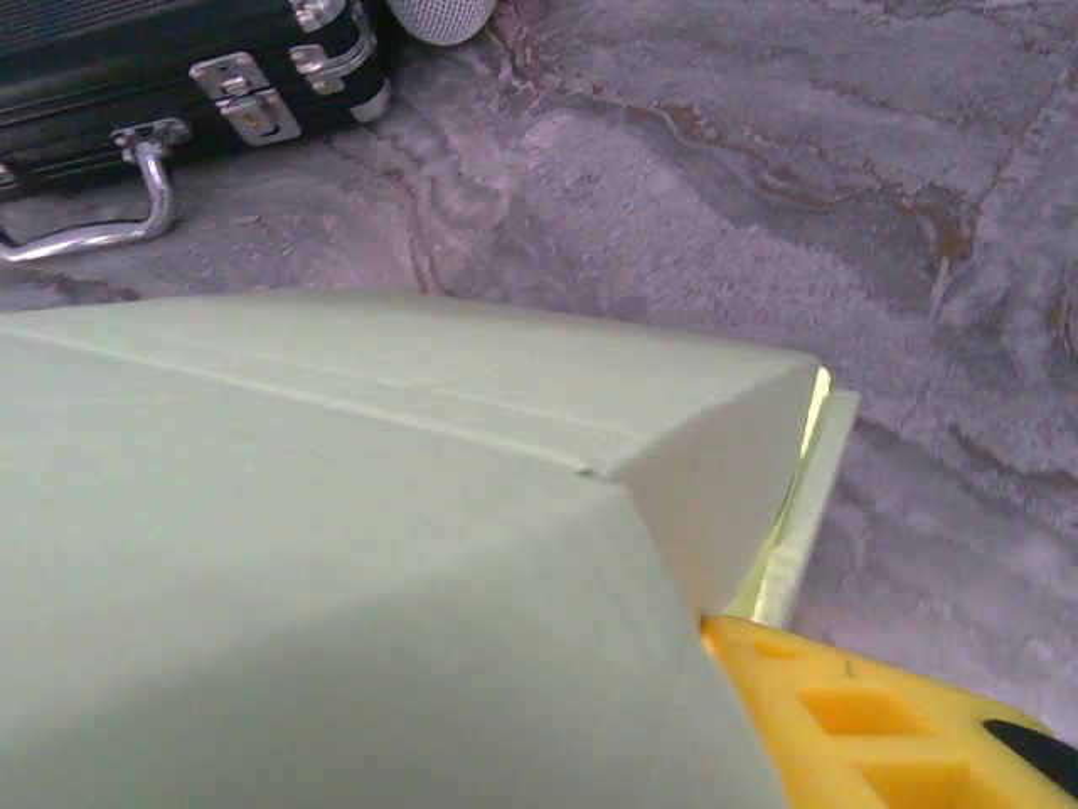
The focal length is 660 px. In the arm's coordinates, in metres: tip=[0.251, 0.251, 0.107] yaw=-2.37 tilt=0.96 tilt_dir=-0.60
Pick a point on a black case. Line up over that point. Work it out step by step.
Black case: pixel (103, 76)
Spot straight below the gripper: (642, 698)
Gap right in the image ≈ -0.186 m
Gap up in the image ≈ 0.229 m
Image right, in the arm's axes = (cos(yaw), sin(yaw)) = (cos(-2.37), sin(-2.37)) = (-0.717, -0.697)
Image up, in the arm's axes = (-sin(yaw), cos(yaw)) = (0.697, -0.717)
Move = gap right * image right + gap up * image up = -0.186 * (-0.717, -0.697) + 0.229 * (0.697, -0.717) = (0.293, -0.035) m
Target = tip + move = (0.251, 0.251) + (0.293, -0.035) = (0.544, 0.216) m
Distance to move = sqrt(0.293^2 + (-0.035)^2) = 0.295 m
Lined up to begin with (within 0.02 m)? 0.295 >= 0.02, so no
